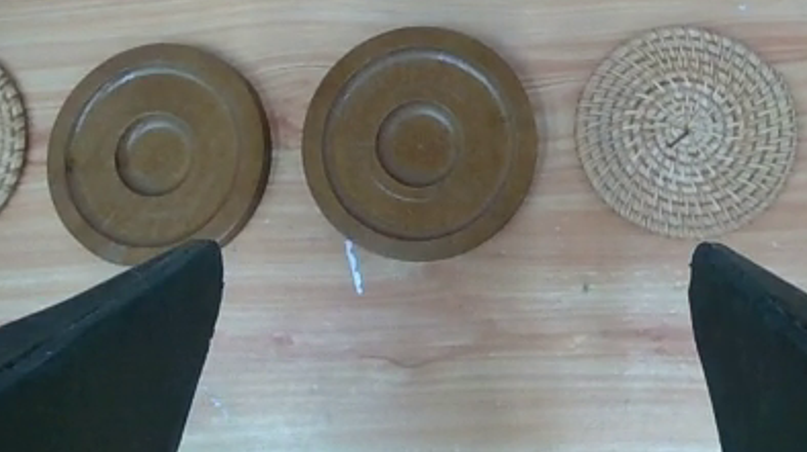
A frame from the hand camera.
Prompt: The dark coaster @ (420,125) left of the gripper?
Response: Yes.

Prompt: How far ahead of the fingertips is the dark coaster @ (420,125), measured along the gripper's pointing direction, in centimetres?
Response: 17.0

